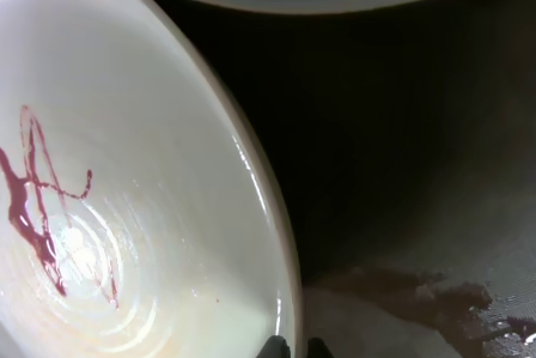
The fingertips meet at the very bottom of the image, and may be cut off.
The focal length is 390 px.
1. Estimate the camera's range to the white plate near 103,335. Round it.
14 centimeters
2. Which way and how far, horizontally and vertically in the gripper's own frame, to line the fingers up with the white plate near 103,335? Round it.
7 centimeters left / 3 centimeters down
